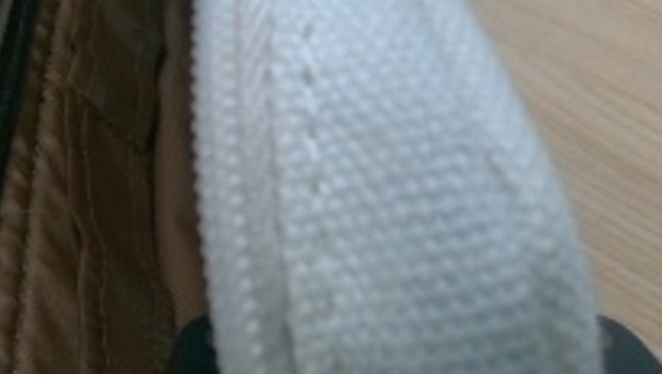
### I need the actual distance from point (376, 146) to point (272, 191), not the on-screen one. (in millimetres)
9 millimetres

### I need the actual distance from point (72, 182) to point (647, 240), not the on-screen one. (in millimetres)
123 millimetres

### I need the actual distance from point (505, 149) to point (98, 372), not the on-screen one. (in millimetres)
64 millimetres

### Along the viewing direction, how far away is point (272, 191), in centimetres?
5.5 centimetres

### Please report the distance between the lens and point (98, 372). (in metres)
0.094 metres

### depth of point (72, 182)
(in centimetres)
11.5 centimetres

